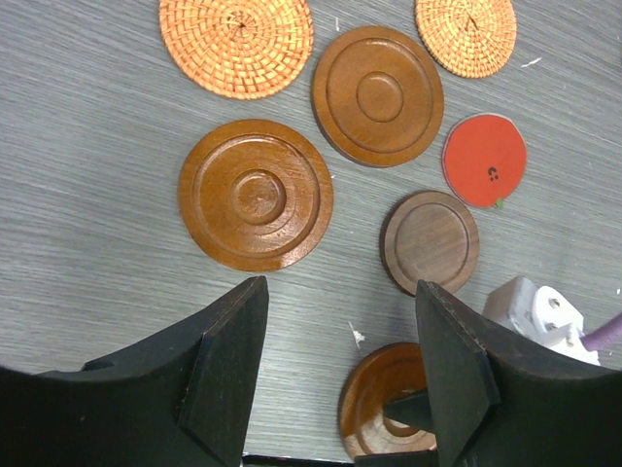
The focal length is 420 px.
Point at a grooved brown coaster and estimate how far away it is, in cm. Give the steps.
Location: (377, 87)
Opposite edges: (365, 26), (389, 165)
Size in pixels = √((389 − 365)² + (165 − 26)²) = 141 px
Actual size ≈ 10.9 cm
Distance from the camera = focal length × actual size ÷ size in pixels = 420 × 10.9 ÷ 141 = 32.5 cm
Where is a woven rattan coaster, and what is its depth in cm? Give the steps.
Location: (237, 41)
Opposite edges: (168, 49), (312, 49)
Size in pixels = 312 − 168 = 144 px
Actual size ≈ 10.1 cm
Distance from the camera = focal length × actual size ÷ size in pixels = 420 × 10.1 ÷ 144 = 29.5 cm
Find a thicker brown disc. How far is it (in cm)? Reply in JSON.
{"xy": [429, 235], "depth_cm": 34.6}
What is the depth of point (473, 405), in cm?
8.2
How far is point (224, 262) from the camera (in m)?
0.29
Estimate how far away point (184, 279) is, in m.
0.29
